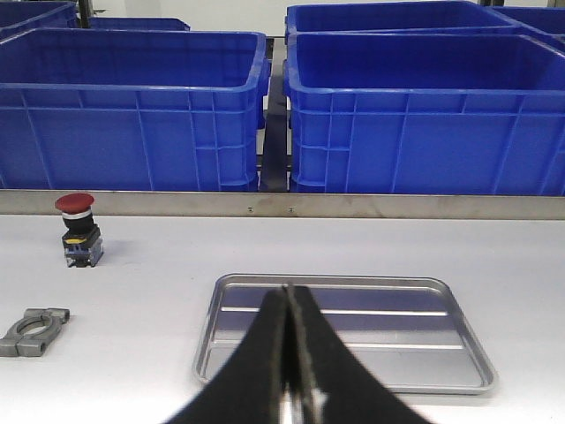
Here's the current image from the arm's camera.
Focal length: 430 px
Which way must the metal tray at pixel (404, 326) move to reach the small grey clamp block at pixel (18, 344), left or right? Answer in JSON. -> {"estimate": "left"}
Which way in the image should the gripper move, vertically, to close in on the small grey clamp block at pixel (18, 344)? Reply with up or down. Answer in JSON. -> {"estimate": "down"}
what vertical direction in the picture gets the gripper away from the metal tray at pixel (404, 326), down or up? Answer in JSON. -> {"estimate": "up"}
